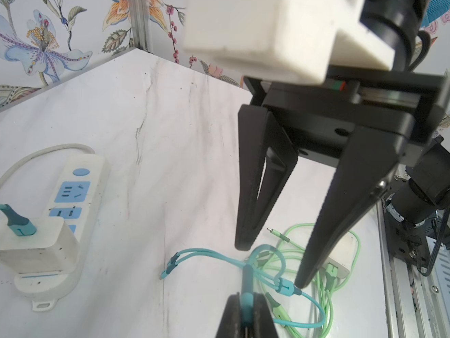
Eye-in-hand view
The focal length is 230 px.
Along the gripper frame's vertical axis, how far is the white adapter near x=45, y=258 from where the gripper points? Down by 74mm
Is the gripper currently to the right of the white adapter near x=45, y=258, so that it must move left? Yes
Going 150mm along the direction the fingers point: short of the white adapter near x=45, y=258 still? No
